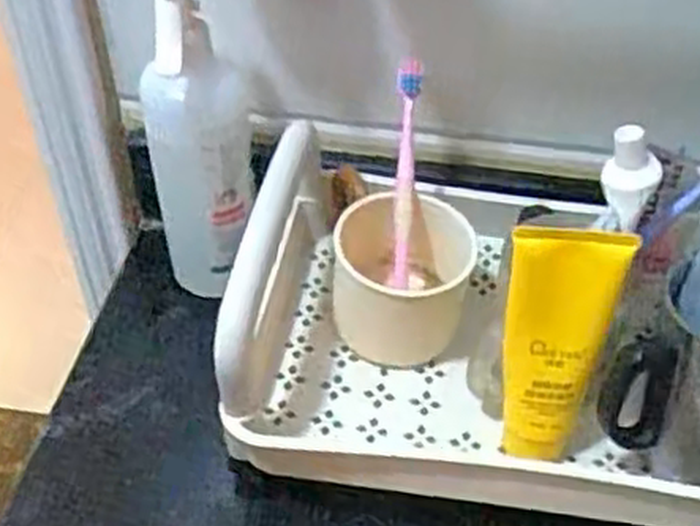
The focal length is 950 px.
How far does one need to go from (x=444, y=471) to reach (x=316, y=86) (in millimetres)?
277

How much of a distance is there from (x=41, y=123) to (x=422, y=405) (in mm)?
350

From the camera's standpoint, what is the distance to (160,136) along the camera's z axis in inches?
23.38

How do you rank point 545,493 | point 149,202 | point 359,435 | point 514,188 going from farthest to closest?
point 149,202
point 514,188
point 359,435
point 545,493

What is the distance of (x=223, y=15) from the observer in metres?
0.604

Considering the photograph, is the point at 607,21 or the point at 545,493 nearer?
the point at 545,493

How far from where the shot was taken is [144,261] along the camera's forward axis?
0.749 m

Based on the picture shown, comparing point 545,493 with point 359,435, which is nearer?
point 545,493

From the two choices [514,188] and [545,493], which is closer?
[545,493]

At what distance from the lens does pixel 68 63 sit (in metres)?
0.649

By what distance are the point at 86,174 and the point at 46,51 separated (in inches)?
4.07

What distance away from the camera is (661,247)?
1.827 feet

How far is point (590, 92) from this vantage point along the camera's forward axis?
0.653 metres

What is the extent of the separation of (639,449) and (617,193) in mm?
142

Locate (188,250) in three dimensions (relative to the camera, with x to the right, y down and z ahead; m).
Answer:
(-0.107, -0.008, 0.644)

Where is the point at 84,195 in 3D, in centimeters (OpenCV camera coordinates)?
(-20.1, -5.1, 73.5)

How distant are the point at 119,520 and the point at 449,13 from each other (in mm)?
378

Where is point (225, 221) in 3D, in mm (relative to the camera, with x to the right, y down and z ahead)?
(-80, -26, 622)

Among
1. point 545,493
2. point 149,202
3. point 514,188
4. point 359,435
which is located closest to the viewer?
point 545,493

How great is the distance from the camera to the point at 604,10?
60.1 cm

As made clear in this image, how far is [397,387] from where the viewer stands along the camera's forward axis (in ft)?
1.907

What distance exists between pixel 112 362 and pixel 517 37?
345mm

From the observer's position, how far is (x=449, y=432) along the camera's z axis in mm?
554
